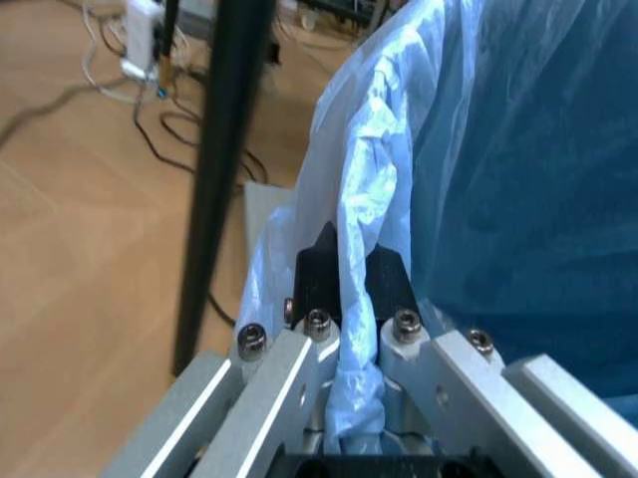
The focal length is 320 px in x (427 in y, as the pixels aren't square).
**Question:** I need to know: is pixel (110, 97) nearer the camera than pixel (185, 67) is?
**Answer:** yes

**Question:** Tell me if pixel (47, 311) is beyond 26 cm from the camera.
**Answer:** yes

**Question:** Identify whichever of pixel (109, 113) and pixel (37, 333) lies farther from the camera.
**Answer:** pixel (109, 113)

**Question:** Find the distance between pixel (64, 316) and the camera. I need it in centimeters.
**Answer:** 49.1 cm

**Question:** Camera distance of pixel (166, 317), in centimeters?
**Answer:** 55.2 cm

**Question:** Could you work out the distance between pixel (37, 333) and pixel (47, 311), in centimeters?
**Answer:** 3.1 cm

